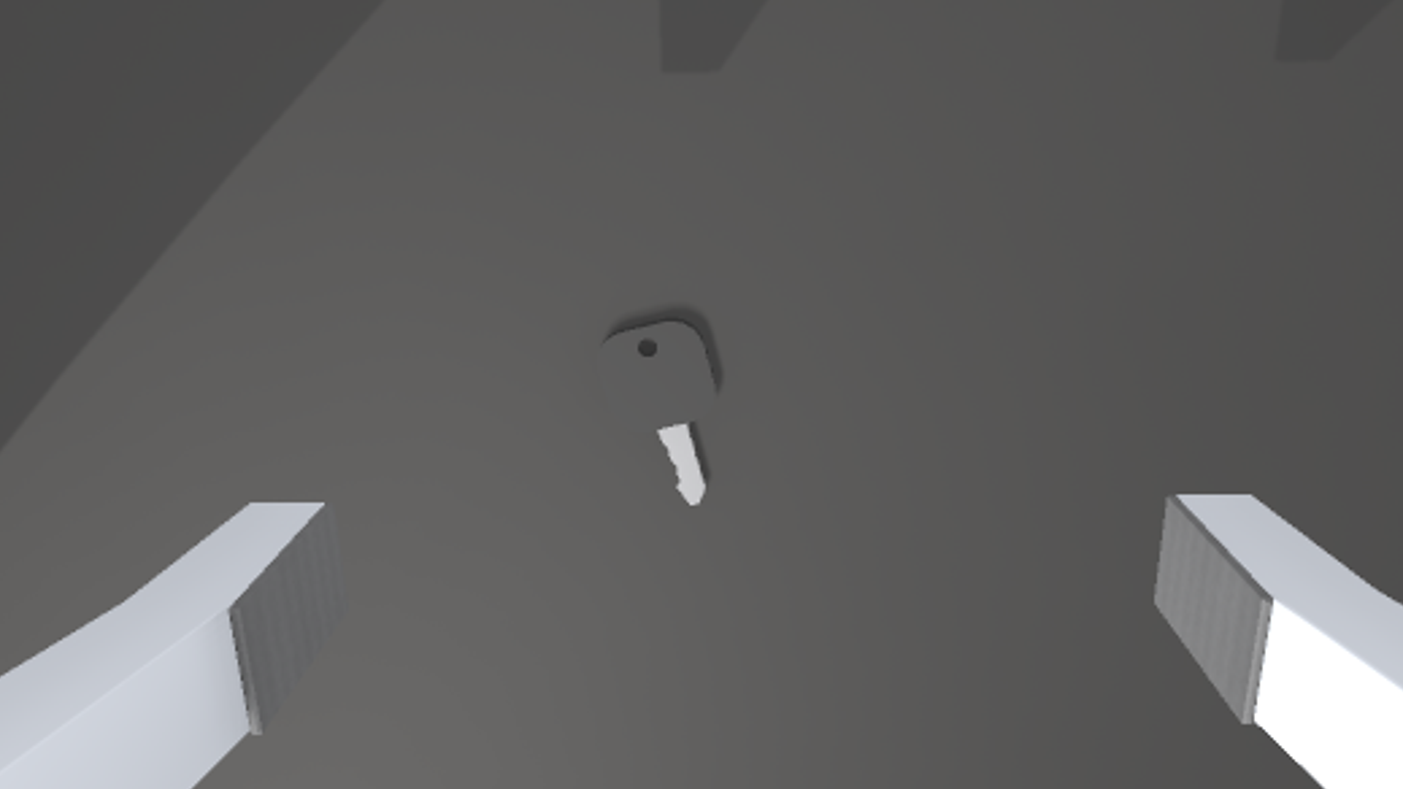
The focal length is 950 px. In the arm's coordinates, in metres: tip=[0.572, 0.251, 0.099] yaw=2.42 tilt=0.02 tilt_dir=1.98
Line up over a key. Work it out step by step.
Key: at (660, 390)
Where the gripper would land: (744, 342)
Offset right in the picture ≈ -0.018 m
Offset up in the picture ≈ -0.009 m
Picture right, in the arm's axes = (cos(yaw), sin(yaw)) = (cos(2.42), sin(2.42)) = (-0.751, 0.661)
Picture up, in the arm's axes = (-sin(yaw), cos(yaw)) = (-0.661, -0.751)
Move = offset right × picture right + offset up × picture up = -0.018 × (-0.751, 0.661) + (-0.009) × (-0.661, -0.751) = (0.019, -0.005) m
Target = tip + move = (0.572, 0.251) + (0.019, -0.005) = (0.591, 0.246) m
Length of the move = √(0.019² + (-0.005)²) = 0.01965 m
Already lined up (within 0.02 m)? 0.01965 < 0.02, so yes
